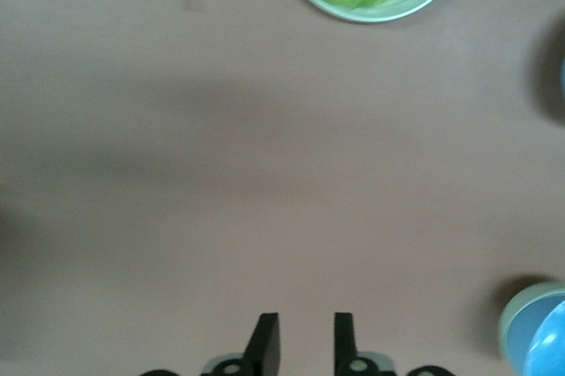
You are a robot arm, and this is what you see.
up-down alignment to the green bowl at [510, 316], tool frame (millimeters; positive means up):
-126
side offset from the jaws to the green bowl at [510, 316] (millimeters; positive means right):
228
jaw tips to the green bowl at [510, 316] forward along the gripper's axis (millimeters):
310
